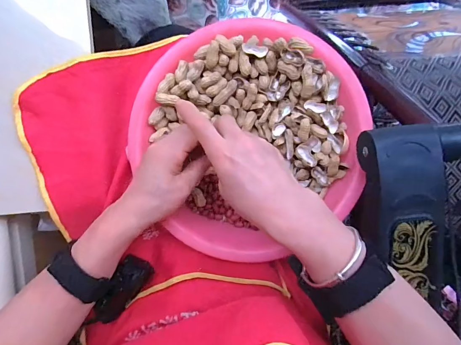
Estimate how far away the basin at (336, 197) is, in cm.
33.7
